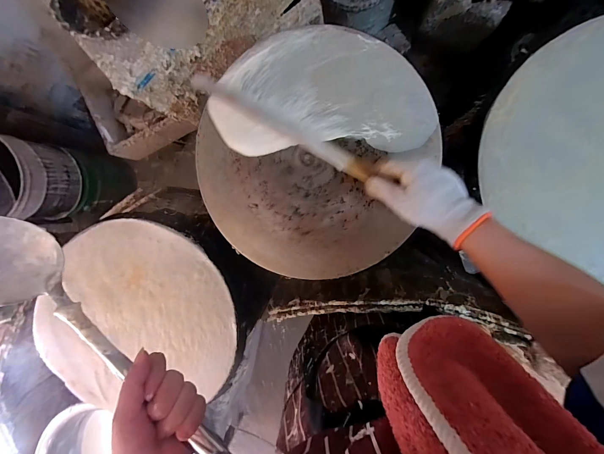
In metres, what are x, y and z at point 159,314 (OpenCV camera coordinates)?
(-0.255, 0.156, 0.517)

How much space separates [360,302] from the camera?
0.560 metres

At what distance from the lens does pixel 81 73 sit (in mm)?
1136

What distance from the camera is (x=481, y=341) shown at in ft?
0.826

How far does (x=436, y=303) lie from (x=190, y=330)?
0.448m

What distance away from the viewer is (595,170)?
393 millimetres

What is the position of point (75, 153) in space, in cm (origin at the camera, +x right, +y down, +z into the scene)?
(-92.5, -29.8, 118.2)

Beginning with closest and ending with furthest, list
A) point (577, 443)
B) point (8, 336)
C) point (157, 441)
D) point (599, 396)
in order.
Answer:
point (577, 443)
point (599, 396)
point (157, 441)
point (8, 336)

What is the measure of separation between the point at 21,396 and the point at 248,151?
3.670 ft

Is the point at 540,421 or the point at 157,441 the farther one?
the point at 157,441

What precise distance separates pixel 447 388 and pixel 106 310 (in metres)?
0.562

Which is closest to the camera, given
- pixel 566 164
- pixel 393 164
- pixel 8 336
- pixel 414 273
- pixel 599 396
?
pixel 599 396

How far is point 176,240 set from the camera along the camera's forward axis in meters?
0.501

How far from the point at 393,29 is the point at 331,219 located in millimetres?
997

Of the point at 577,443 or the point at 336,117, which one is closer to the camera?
the point at 577,443

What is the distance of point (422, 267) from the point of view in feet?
2.322

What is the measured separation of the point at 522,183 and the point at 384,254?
0.215m

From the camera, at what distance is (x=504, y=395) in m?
0.206

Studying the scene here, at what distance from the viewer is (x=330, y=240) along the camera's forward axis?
0.457 m

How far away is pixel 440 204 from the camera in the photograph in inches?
13.16

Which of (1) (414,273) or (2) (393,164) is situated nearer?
(2) (393,164)

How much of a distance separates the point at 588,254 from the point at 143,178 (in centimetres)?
160.1

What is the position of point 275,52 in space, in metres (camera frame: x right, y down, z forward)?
(-0.040, -0.266, 0.441)
